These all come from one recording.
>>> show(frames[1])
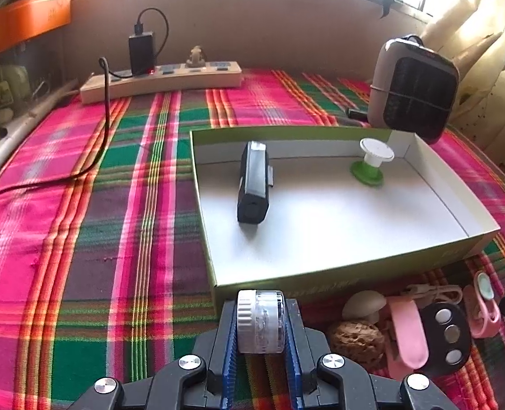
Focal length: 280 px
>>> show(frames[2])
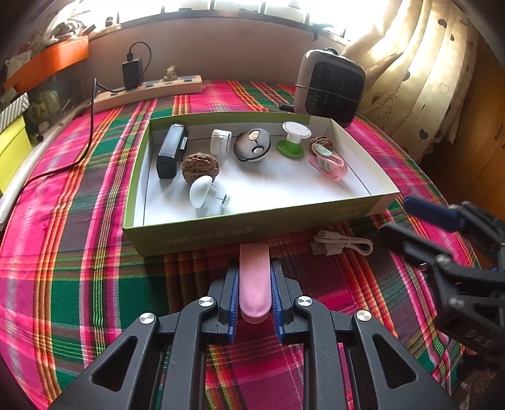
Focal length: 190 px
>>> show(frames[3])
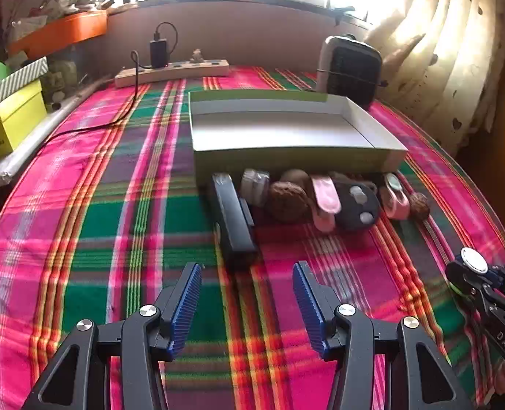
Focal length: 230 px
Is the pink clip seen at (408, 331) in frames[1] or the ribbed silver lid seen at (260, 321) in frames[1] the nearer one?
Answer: ribbed silver lid
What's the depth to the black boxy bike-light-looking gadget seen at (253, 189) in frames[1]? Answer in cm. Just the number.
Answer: 18.0
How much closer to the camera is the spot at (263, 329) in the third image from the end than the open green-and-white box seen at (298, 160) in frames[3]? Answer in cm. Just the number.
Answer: 9.2
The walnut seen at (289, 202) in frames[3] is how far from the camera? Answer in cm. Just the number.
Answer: 16.0
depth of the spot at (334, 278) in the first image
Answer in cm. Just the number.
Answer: 13.7
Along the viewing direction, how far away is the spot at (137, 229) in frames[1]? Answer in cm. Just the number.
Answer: 18.4
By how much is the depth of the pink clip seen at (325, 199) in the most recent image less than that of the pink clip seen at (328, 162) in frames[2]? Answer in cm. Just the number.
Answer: 3.3
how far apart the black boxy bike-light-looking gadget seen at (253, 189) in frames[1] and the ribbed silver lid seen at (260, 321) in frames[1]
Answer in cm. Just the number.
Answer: 9.8
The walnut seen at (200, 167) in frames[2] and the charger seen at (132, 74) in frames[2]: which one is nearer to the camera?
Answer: walnut
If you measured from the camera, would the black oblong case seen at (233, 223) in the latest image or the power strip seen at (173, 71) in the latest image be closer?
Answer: black oblong case
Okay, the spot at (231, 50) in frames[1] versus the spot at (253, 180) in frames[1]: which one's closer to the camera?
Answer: spot at (253, 180) in frames[1]
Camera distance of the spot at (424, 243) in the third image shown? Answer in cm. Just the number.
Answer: 17.0
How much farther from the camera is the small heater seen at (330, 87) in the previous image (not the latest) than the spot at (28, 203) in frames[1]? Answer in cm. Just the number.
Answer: 5.0
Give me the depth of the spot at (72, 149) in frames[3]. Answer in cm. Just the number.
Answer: 21.5
